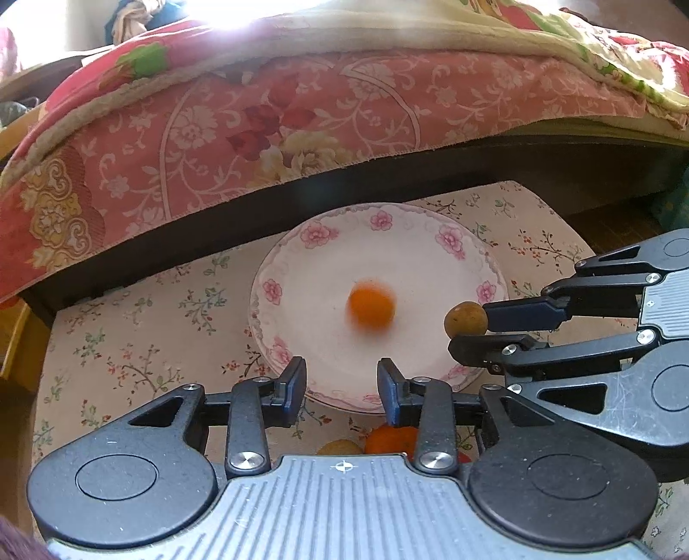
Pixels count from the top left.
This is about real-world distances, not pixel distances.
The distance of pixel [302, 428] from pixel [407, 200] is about 247 mm.
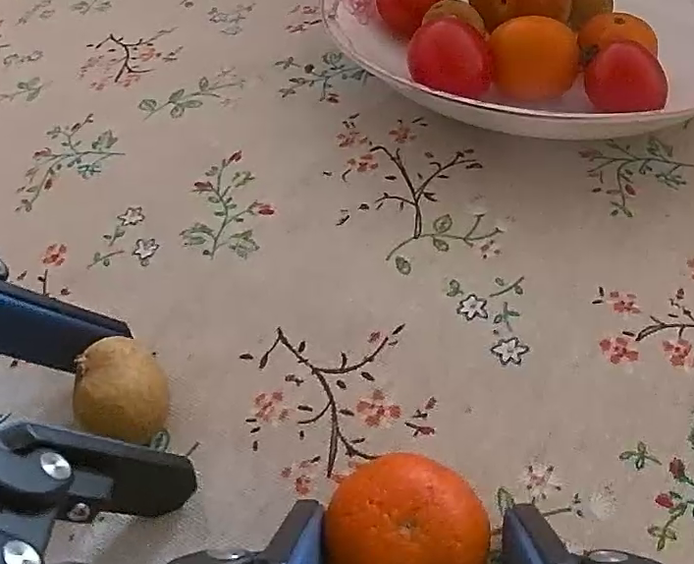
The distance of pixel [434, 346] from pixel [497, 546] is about 62 mm.
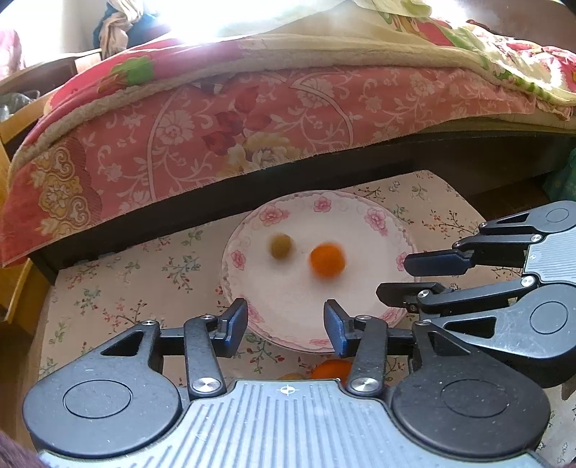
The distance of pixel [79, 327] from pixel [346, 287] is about 295 mm.
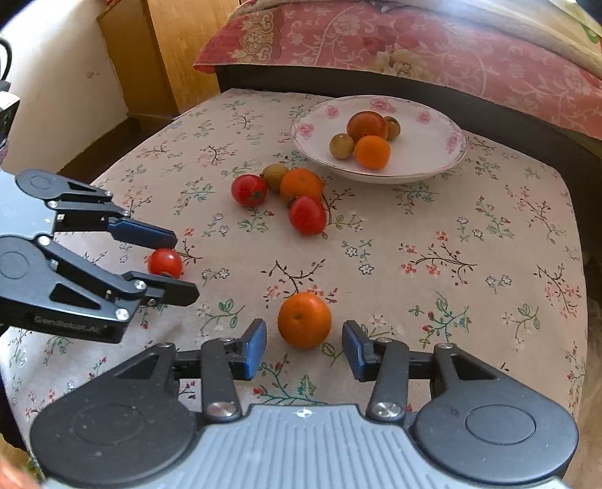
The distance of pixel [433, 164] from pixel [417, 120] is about 88 mm.
